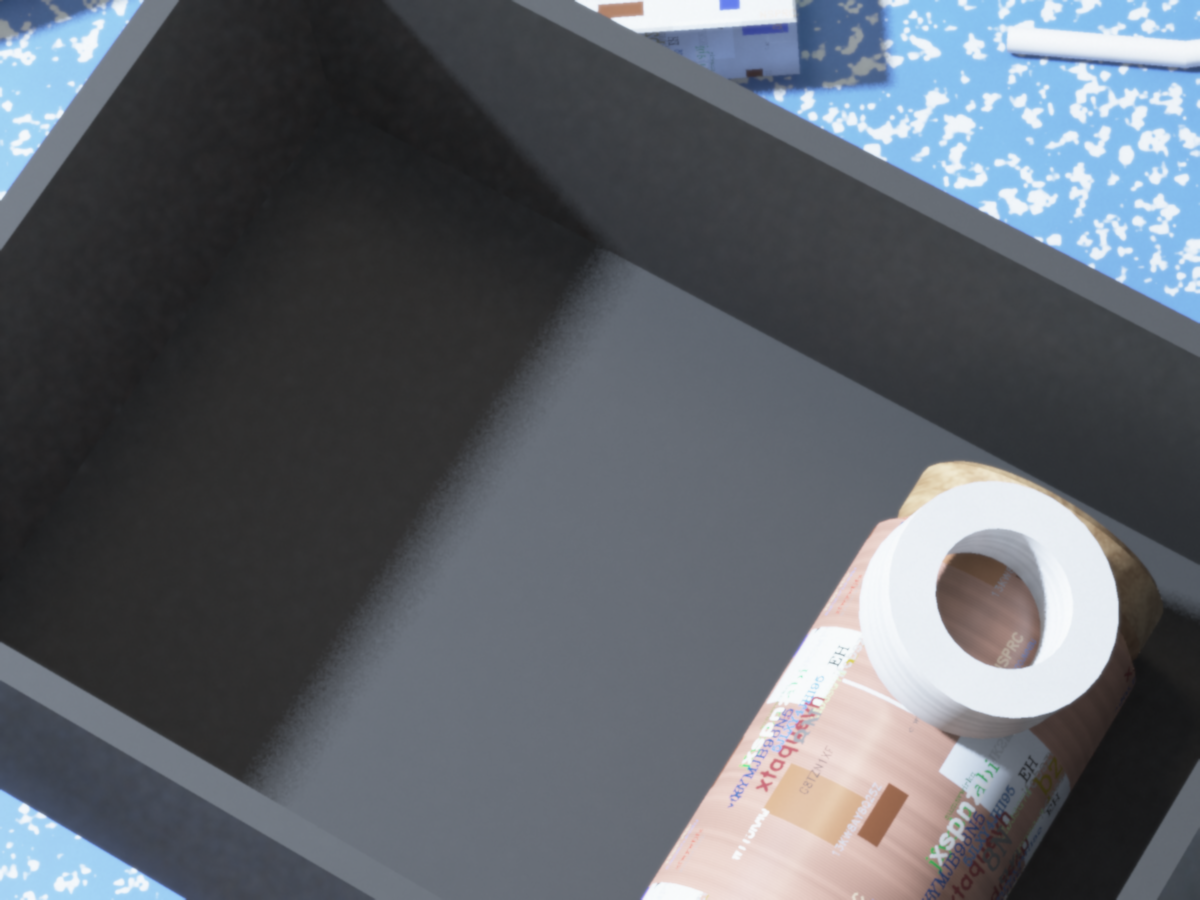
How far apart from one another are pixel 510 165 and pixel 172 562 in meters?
0.13

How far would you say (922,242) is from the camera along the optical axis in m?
1.00

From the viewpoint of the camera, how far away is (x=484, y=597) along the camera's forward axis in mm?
1089

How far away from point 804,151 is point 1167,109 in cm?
16.4

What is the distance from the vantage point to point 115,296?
107.6 cm

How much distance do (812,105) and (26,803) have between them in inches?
10.35

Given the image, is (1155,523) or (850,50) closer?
(1155,523)

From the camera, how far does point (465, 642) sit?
1.08m

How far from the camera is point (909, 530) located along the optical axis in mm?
981

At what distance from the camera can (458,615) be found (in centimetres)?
108.8

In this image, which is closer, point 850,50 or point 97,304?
point 97,304

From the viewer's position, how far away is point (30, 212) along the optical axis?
1.01 m

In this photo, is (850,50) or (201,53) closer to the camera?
(201,53)

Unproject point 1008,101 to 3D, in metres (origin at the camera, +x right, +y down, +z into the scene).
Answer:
(0.103, -0.088, 1.133)

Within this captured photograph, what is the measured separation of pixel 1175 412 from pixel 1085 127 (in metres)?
0.14

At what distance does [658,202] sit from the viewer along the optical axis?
1074mm

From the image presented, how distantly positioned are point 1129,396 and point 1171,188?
0.12 m

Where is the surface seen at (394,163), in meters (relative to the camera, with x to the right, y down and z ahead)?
(-0.052, -0.072, 1.135)

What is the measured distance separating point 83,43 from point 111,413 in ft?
0.35

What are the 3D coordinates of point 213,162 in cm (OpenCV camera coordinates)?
(-9.3, -6.9, 109.0)

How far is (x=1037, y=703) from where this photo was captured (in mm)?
977
